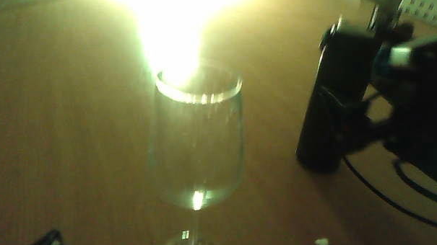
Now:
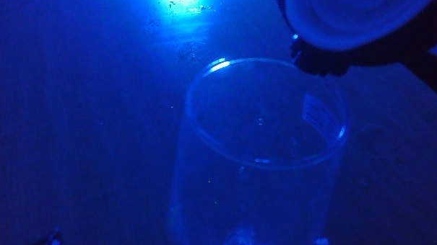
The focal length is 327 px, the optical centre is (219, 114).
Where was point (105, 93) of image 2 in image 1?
[104, 124]
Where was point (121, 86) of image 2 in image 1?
[117, 119]
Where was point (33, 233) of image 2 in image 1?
[41, 222]
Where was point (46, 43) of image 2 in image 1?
[57, 87]
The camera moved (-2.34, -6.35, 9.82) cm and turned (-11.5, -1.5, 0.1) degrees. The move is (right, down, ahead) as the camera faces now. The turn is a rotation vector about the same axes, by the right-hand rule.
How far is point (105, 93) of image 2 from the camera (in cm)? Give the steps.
Same point in image 1: (104, 124)
Lens distortion: small
Corrected for the turn = (104, 124) rotated by (11.5, 1.5, -0.1) degrees = (112, 58)
Shift in y = 58 - 93 = -35 px
Pixels from centre = 58 - 114 = -56 px
Depth = (focal length * move down - pixels from centre * move ahead) / shift = (327 * (-6.35) - (-56) * 9.82) / (-35) = (-2076.45 - (-549.92)) / (-35) = -1526.53 / (-35) = 43.6 cm
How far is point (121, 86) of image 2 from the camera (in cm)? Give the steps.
Same point in image 1: (117, 119)
Lens distortion: small
Corrected for the turn = (117, 119) rotated by (11.5, 1.5, -0.1) degrees = (125, 53)
Shift in y = 53 - 86 = -33 px
Pixels from centre = 53 - 114 = -61 px
Depth = (focal length * move down - pixels from centre * move ahead) / shift = (327 * (-6.35) - (-61) * 9.82) / (-33) = (-2076.45 - (-599.02)) / (-33) = -1477.43 / (-33) = 44.8 cm
